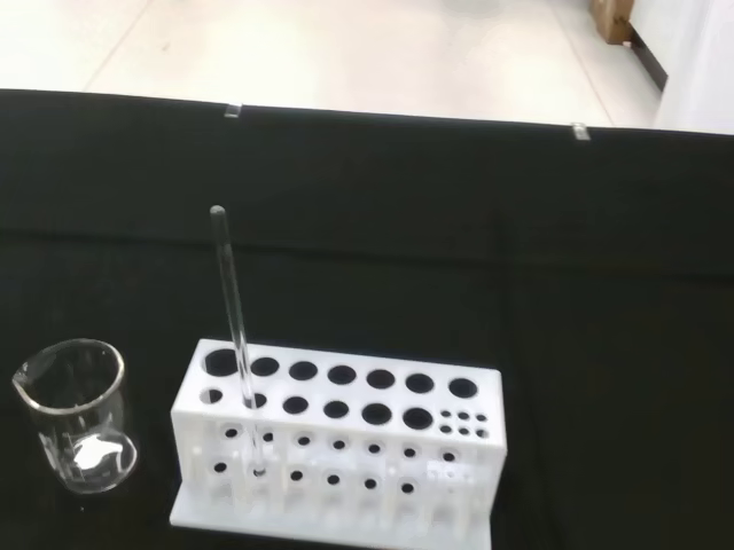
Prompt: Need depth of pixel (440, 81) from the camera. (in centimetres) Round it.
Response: 268 cm.

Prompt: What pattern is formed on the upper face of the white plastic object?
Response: Rows of round holes

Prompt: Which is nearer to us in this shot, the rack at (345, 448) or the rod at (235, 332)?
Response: The rod.

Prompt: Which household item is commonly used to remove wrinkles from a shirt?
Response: A clothes iron

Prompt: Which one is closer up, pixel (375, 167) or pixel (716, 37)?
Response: Pixel (375, 167).

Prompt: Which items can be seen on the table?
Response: A glass beaker, a white test tube rack, and a clear rod

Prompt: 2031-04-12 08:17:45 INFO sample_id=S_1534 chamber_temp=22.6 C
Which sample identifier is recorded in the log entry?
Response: The recorded sample identifier is S_1534.

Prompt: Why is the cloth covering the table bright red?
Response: The cloth covering the table is black, not bright red.

